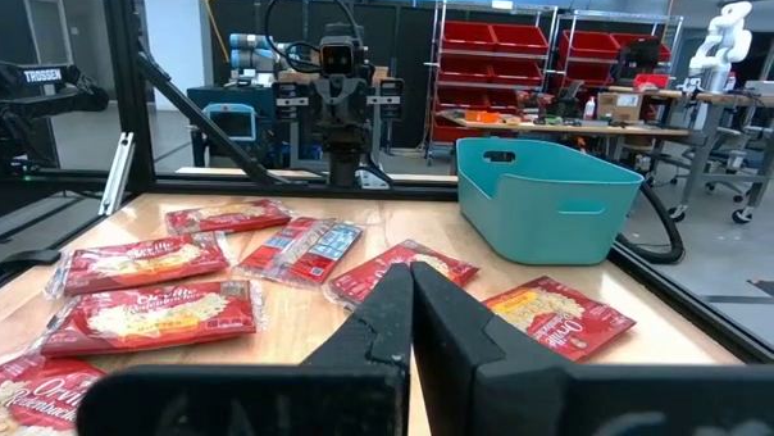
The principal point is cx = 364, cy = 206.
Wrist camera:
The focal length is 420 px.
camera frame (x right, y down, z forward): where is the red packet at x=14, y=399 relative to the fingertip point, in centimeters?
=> -24.8, 11.1, 16.8
